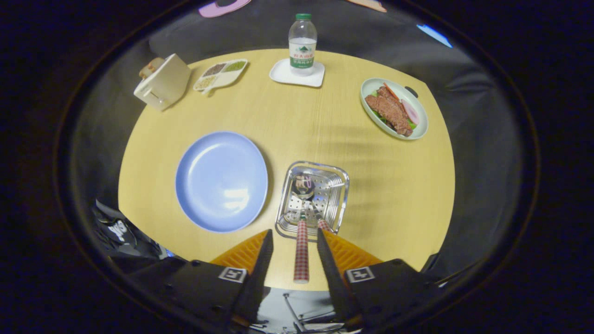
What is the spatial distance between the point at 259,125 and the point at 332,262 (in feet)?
1.013

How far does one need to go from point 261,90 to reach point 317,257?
45.4cm

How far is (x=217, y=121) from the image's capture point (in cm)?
30.6

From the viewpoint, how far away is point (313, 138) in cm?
30.4

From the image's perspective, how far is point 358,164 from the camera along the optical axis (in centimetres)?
29.7

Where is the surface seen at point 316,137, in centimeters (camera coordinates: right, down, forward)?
(3.5, -8.5, 30.4)

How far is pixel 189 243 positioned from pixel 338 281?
377 millimetres

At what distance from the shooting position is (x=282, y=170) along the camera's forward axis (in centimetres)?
29.3

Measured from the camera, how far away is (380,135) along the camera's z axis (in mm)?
308

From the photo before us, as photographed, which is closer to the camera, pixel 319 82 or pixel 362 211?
pixel 362 211

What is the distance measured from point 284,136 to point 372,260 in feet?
0.934

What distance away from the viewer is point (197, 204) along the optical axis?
10.50 inches

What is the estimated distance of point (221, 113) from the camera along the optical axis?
31.0 centimetres

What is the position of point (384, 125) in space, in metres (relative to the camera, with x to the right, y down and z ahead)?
(0.183, -0.117, 0.275)

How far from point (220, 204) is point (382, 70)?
0.667 metres

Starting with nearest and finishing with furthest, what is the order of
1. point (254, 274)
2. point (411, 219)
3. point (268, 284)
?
point (254, 274) → point (268, 284) → point (411, 219)

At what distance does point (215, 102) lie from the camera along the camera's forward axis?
314mm

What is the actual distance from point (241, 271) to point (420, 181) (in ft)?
1.358

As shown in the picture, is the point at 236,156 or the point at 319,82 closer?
the point at 236,156

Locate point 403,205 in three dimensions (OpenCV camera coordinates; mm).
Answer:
(243, 87, 285)

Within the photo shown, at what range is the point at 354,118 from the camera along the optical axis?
31.3 cm

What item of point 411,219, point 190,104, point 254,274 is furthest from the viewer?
point 190,104

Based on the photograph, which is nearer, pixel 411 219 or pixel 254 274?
pixel 254 274
